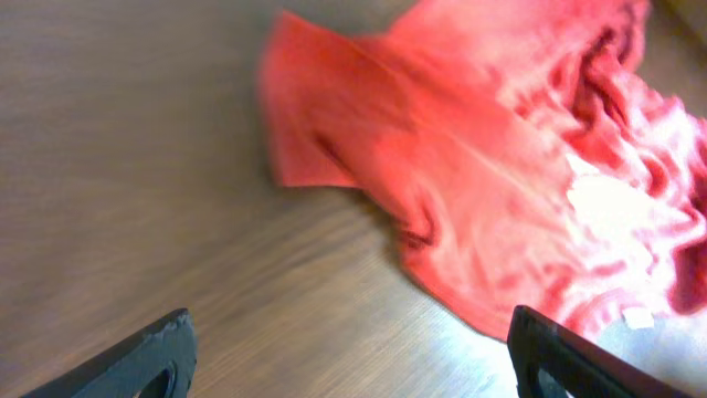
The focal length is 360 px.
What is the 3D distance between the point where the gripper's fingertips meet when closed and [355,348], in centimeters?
14.4

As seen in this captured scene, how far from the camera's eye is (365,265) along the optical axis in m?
0.25

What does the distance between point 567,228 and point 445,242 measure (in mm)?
142

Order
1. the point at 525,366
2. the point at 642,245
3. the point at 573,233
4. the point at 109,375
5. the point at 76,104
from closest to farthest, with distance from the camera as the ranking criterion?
the point at 109,375 < the point at 525,366 < the point at 76,104 < the point at 573,233 < the point at 642,245

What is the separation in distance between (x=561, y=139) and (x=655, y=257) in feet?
0.50

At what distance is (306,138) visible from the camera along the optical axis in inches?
10.00

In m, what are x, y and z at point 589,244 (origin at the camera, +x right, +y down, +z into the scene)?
(0.220, 0.042, 0.334)

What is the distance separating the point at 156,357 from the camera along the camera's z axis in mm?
77

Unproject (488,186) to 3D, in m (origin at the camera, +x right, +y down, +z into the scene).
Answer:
(0.118, -0.012, 0.315)

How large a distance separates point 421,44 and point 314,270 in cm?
24.8

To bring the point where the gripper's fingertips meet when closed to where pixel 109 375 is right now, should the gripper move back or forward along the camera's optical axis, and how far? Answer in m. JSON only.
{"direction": "back", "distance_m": 0.032}

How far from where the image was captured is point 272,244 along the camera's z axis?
232mm

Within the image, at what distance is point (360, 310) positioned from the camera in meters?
0.24

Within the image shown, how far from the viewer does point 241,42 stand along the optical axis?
0.28 metres

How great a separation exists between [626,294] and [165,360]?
390 mm

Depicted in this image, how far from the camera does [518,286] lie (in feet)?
0.94

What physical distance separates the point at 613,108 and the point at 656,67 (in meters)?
0.22

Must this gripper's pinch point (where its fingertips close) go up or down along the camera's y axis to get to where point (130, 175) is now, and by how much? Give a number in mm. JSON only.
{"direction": "up", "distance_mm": 49}

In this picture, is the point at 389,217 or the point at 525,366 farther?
the point at 389,217

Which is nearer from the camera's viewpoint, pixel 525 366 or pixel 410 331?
pixel 525 366

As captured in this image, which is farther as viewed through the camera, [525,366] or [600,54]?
[600,54]

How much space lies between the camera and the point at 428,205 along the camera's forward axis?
272mm

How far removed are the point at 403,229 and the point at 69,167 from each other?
0.21m

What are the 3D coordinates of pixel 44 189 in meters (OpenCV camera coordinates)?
(-0.173, -0.006, 0.198)

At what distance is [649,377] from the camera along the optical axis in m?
0.06

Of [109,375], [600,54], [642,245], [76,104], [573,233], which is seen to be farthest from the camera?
[600,54]

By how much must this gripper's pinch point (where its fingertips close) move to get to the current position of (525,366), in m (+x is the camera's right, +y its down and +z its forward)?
(0.043, 0.007, -0.008)
